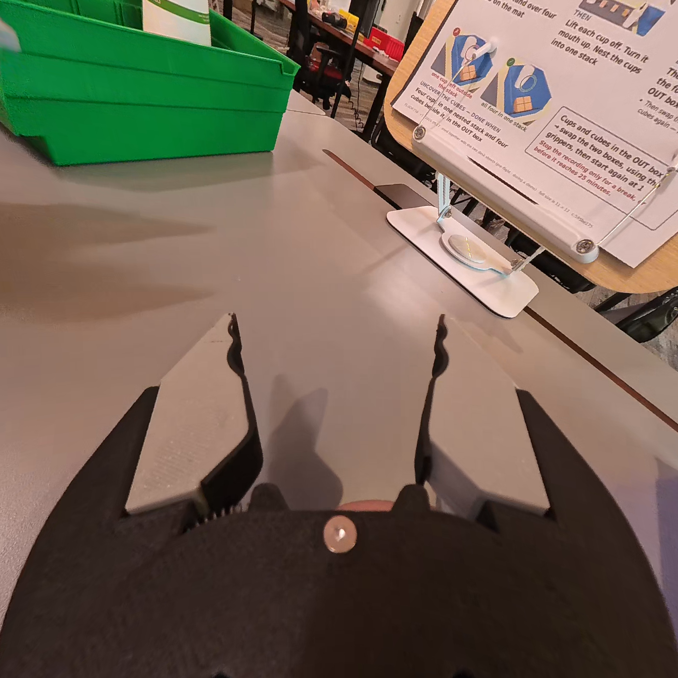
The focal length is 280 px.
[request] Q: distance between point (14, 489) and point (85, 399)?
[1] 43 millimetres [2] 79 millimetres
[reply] [1] 43 millimetres
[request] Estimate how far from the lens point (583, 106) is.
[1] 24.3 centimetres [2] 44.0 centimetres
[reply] [1] 24.3 centimetres
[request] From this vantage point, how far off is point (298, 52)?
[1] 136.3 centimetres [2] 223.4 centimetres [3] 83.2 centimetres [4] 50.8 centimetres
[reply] [2] 223.4 centimetres
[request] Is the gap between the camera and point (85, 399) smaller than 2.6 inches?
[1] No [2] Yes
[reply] [1] No
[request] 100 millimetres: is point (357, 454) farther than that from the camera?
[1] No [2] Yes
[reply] [2] Yes
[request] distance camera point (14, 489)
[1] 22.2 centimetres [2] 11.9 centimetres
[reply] [2] 11.9 centimetres
